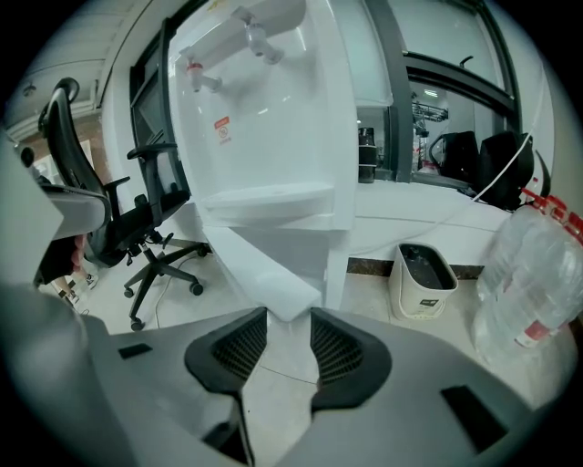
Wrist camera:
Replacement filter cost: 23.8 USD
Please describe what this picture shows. The picture shows a fisheye view past a gripper's two black fingers toward a white appliance with two taps, with a black office chair on the left and a small bin and clear plastic bottles on the right.
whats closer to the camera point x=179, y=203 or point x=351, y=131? Point x=351, y=131
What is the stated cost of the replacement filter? The stated cost of the replacement filter is 23.8 USD.
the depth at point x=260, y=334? 8.9 centimetres
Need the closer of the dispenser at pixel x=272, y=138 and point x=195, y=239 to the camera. The dispenser at pixel x=272, y=138
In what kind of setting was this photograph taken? An indoor, office-like room
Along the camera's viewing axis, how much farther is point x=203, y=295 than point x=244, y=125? 40.5 centimetres
